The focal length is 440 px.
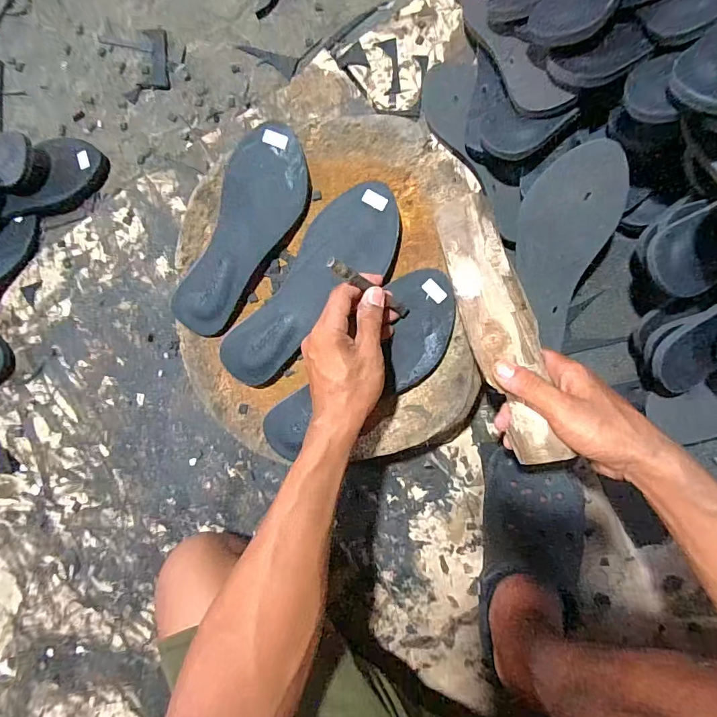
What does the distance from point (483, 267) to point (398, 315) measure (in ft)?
0.321

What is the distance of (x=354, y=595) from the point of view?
53.7cm

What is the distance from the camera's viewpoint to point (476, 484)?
20.59 inches

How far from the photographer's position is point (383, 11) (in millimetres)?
523

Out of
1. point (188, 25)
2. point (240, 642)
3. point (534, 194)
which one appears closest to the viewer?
point (240, 642)

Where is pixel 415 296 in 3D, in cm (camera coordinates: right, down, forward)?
(5.8, -6.3, 44.3)

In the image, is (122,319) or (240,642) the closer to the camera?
(240,642)

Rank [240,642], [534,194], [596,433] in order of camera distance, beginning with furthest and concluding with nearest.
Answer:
[534,194] → [596,433] → [240,642]

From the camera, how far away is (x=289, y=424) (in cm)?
47.1

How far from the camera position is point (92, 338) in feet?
1.883

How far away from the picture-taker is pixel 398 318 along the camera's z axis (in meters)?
0.443

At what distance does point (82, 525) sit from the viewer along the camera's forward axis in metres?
0.575

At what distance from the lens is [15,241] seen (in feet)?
1.876

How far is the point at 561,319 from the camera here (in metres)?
0.467

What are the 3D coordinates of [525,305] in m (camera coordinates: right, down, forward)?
(0.146, -0.046, 0.382)

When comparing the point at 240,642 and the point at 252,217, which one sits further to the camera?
the point at 252,217

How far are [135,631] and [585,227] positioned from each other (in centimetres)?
72.2

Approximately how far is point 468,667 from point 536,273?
0.465 metres

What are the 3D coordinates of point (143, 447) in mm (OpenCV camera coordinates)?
(-280, 116, 568)

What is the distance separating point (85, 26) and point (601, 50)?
2.059 feet

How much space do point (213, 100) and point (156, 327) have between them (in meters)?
0.299

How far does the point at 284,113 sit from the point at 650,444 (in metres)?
0.519

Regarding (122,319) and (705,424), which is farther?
(122,319)
